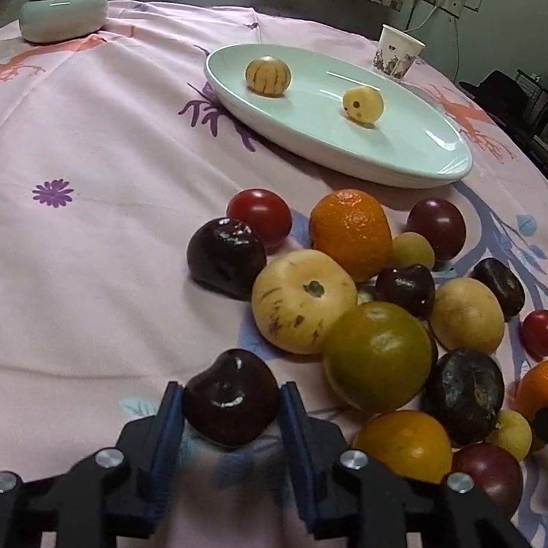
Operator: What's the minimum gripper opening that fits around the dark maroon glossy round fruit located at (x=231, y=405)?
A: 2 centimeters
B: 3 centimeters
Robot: B
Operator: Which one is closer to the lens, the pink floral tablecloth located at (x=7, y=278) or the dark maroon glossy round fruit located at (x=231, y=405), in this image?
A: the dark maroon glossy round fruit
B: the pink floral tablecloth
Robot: A
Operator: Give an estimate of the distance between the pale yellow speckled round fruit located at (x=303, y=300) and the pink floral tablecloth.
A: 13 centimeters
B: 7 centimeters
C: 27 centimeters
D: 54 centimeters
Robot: A
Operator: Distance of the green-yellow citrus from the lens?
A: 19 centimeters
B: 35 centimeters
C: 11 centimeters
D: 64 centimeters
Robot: C
